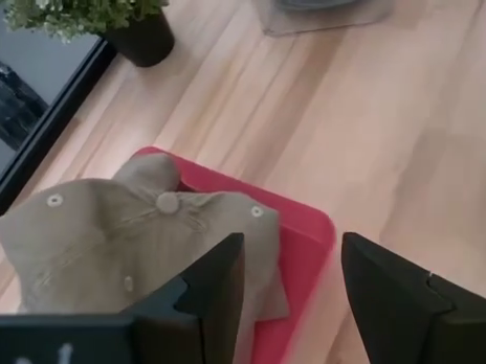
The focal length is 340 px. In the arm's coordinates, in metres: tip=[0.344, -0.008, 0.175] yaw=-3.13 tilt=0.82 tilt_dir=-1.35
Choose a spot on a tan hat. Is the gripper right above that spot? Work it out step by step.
Tan hat: at (102, 236)
Spot straight below the gripper: (328, 311)
Offset right in the picture ≈ -0.131 m
Offset up in the picture ≈ 0.037 m
Picture right, in the arm's axes = (cos(yaw), sin(yaw)) = (cos(-3.13), sin(-3.13)) = (-1.000, -0.012)
Picture up, in the arm's axes = (-sin(yaw), cos(yaw)) = (0.012, -1.000)
Move = offset right × picture right + offset up × picture up = -0.131 × (-1.000, -0.012) + 0.037 × (0.012, -1.000) = (0.131, -0.035) m
New position = tip + move = (0.344, -0.008) + (0.131, -0.035) = (0.475, -0.043) m
Length of the move = √(0.131² + (-0.035)²) = 0.136 m
Lined up (within 0.02 m)? 0.136 ≥ 0.02, so no
